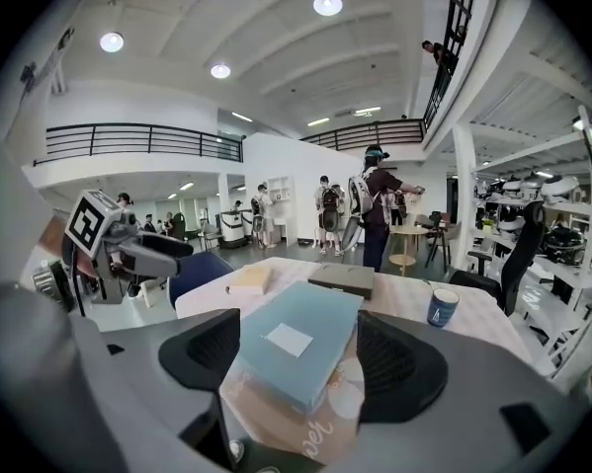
- So how far is the spot at pixel (x=413, y=117) from the blue box at pixel (x=299, y=343)?
A) 12.8 m
B) 8.4 m
- B
- So how far is the spot at pixel (x=192, y=159) from the spot at pixel (x=330, y=309)?
A) 1.7 m
B) 8.6 m
C) 5.0 m
D) 2.9 m
- C
- So how far is the spot at pixel (x=409, y=136) from the spot at pixel (x=298, y=302)?
A) 1.7 m
B) 5.5 m
C) 3.0 m
D) 10.0 m
- B
- So how far is the spot at pixel (x=183, y=187) from the spot at pixel (x=214, y=241)?
A) 1.3 m
B) 2.8 m
C) 4.1 m
D) 1.9 m
- B
- Quick one: depth of the blue box at pixel (x=299, y=343)?
A) 0.3 m
B) 0.1 m
C) 0.5 m
D) 0.8 m
- A
- is the spot at pixel (x=413, y=117) more distant from the lens than the spot at pixel (x=330, y=309)
A) Yes
B) No
- A
